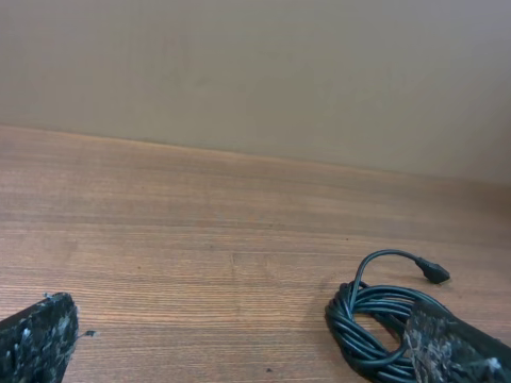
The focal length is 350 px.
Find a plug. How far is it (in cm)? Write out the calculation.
Pixel: (433, 270)
Opposite edges: (420, 257), (443, 281)
Size in the image = sqrt((443 - 420)**2 + (281 - 257)**2) = 33 px
Real size ~ 3.7 cm
Distance = focal length * real size / size in the image = 350 * 3.7 / 33 = 39.2 cm
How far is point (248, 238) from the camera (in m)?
0.418
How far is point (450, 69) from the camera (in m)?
0.610
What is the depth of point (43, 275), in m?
0.312
